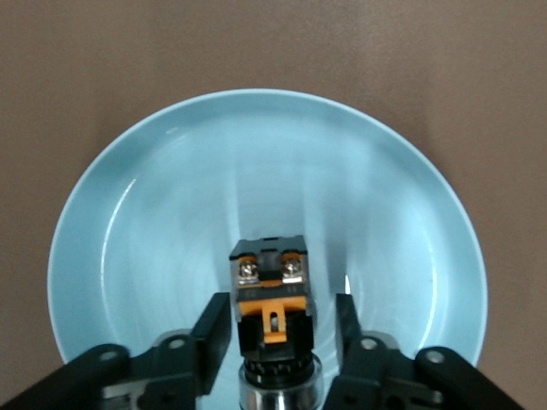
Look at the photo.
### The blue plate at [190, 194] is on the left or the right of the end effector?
left

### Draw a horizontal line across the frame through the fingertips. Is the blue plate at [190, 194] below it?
no

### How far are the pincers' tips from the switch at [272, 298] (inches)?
approximately 1.5 in

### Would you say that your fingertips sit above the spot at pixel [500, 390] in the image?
yes

